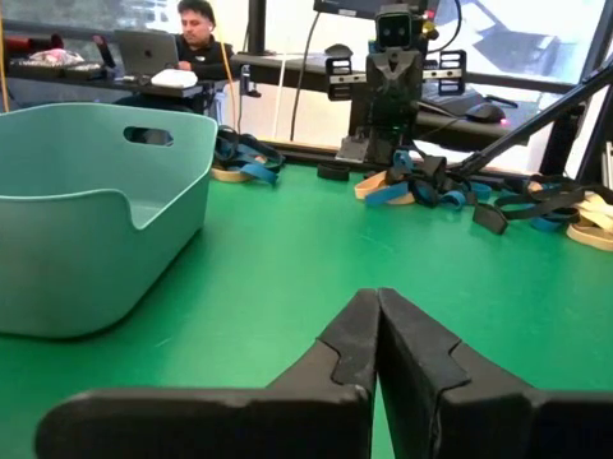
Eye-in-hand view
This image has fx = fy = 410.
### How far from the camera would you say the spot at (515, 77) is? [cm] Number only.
287

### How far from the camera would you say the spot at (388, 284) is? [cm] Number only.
41

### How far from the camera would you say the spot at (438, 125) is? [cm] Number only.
93

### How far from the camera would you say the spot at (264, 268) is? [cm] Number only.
42

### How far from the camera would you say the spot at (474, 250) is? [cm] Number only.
49

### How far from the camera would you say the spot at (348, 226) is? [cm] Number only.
52

